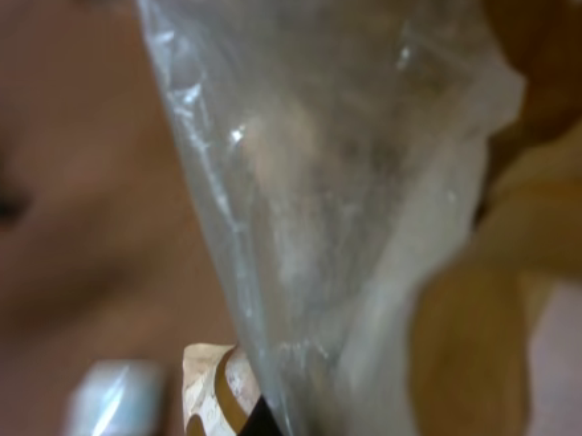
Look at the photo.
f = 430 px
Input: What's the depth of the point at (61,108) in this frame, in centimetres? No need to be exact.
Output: 65 centimetres
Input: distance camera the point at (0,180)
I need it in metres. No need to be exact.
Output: 0.62 metres
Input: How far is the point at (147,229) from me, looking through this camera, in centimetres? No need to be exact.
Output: 51 centimetres
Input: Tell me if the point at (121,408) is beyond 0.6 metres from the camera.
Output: no
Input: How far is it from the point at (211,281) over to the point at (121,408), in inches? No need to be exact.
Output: 6 inches
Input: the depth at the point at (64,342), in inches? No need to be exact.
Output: 19 inches
